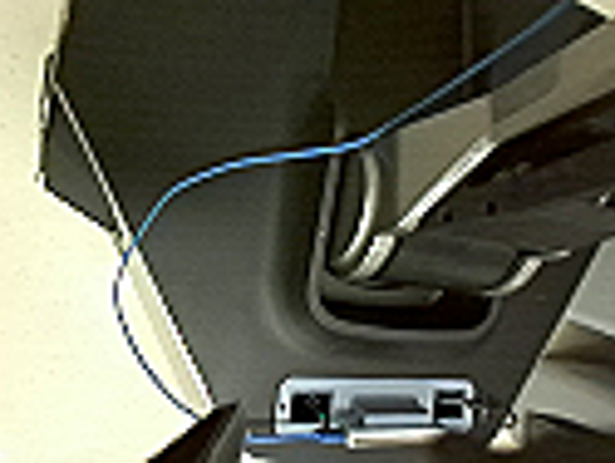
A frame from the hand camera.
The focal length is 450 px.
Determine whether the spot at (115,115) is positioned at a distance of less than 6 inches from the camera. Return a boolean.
False
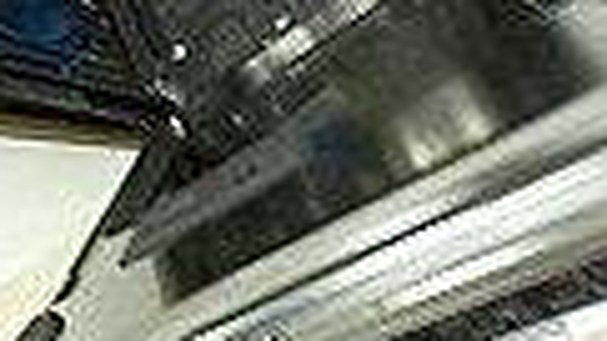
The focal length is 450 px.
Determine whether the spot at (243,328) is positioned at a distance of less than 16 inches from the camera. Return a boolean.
True
